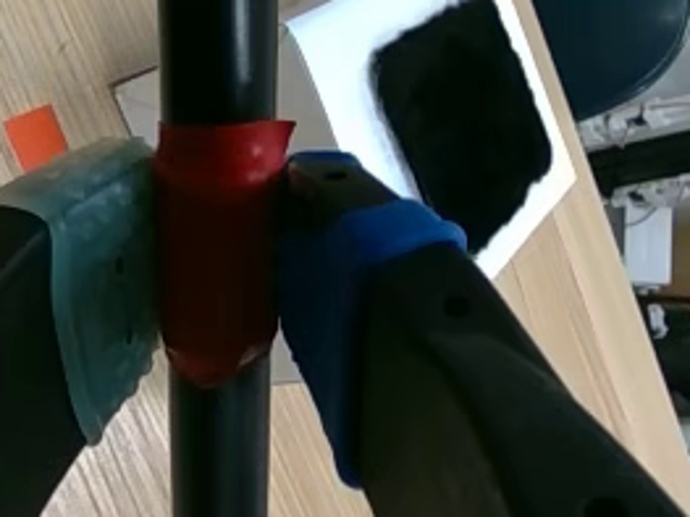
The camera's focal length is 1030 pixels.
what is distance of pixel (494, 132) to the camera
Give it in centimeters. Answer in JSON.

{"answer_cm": 36.6}

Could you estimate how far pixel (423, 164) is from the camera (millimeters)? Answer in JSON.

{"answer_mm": 328}

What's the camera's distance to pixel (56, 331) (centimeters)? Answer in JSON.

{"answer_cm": 9.9}

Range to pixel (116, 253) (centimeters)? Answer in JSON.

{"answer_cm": 11.0}

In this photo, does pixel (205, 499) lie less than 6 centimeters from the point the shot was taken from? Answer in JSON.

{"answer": false}

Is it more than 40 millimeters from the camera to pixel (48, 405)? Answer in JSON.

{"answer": true}

